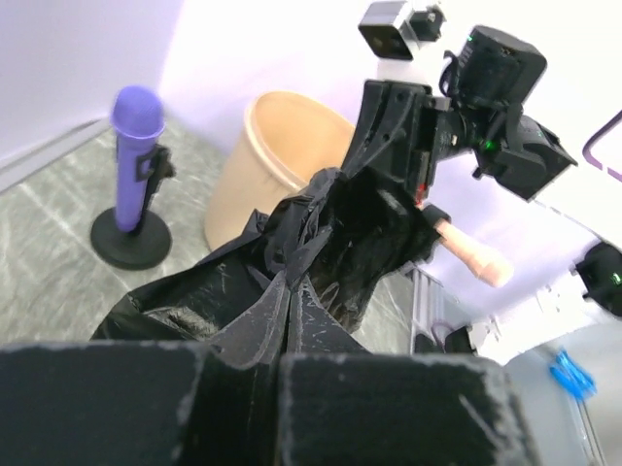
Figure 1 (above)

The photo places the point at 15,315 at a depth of 442 mm.
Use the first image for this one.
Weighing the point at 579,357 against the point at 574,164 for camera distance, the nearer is the point at 574,164.
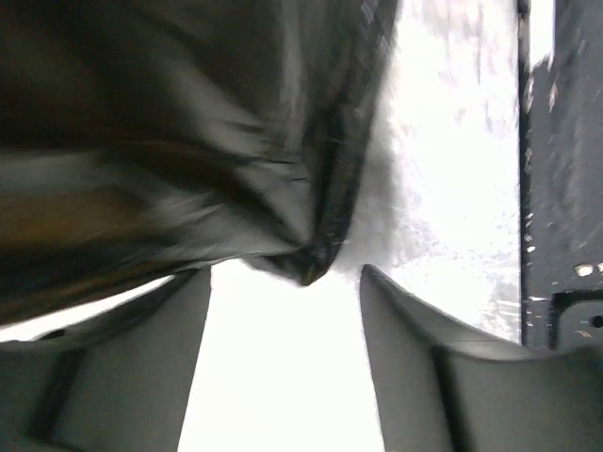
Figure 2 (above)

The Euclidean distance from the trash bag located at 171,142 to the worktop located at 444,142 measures 132 mm.
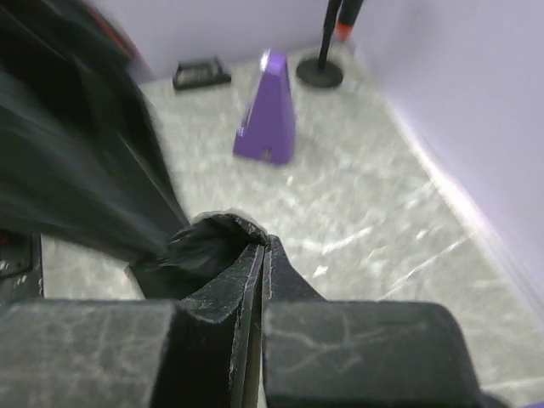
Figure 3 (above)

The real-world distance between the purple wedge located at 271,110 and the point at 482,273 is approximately 447 mm.
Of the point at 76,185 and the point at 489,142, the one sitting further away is the point at 489,142.
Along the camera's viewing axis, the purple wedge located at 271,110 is 536 mm out.
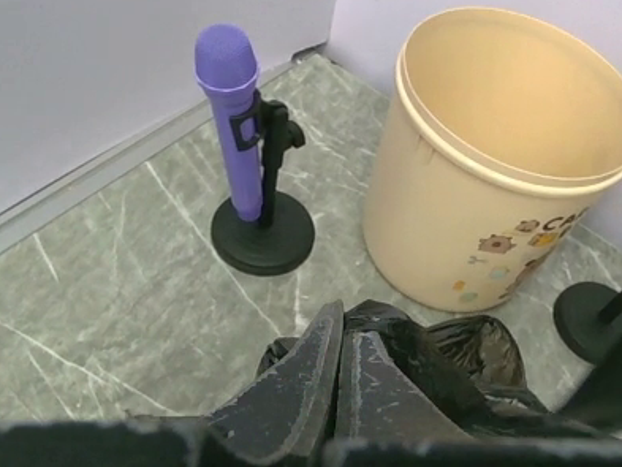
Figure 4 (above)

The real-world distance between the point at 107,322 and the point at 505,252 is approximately 389 mm.
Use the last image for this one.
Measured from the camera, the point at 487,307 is 672 mm away.
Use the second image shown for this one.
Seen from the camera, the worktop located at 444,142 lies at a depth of 168 mm.
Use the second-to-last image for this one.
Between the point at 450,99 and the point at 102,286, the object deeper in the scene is the point at 450,99.
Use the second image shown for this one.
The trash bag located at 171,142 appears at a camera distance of 184 mm.
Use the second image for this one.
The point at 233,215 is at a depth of 183 mm.
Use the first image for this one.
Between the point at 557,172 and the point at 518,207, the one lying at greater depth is the point at 518,207.
